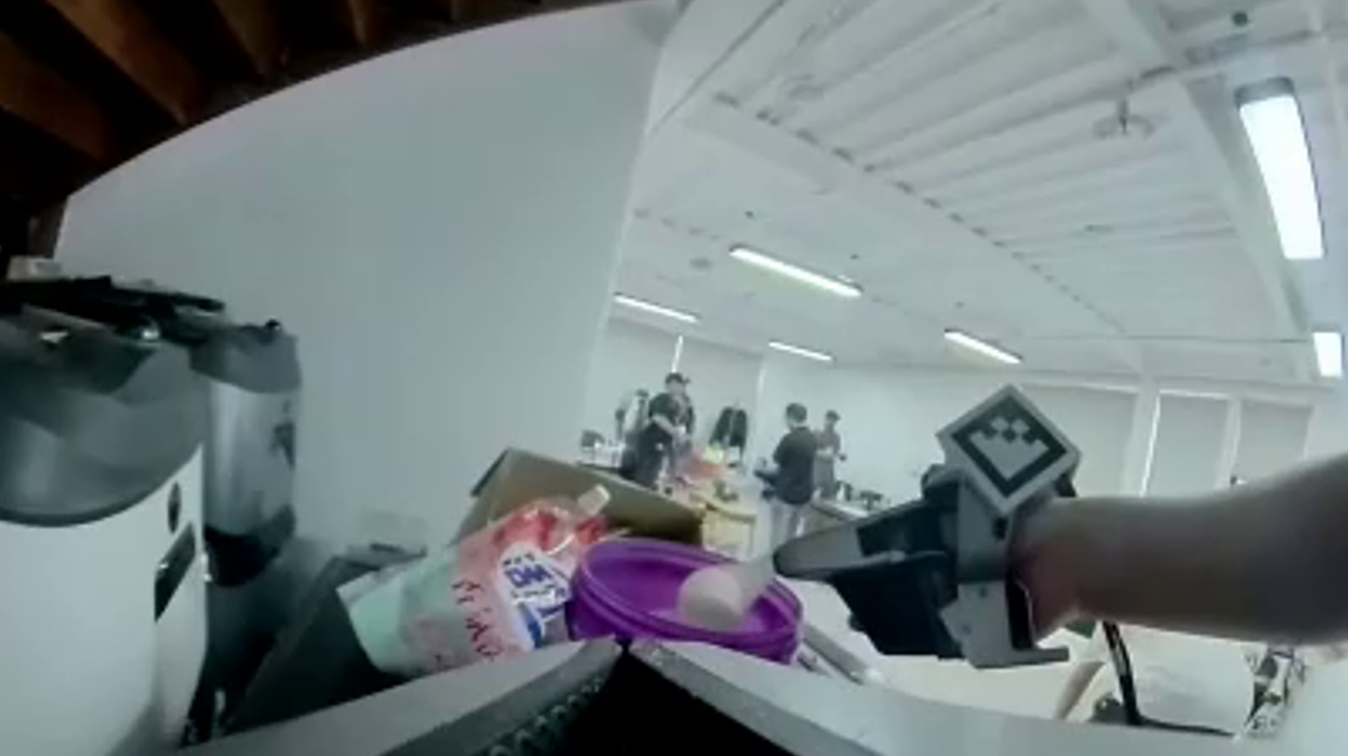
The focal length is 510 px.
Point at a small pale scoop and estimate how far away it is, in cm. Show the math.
Location: (724, 596)
Edge pixels: (675, 602), (762, 593)
Span in the image = sqrt((762 - 675)^2 + (602 - 593)^2) = 87 px
True span: about 6.0 cm
Depth = focal length * true span / span in the image = 510 * 6.0 / 87 = 35.2 cm
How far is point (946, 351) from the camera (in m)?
4.735
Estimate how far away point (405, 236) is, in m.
1.385
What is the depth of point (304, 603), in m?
0.466
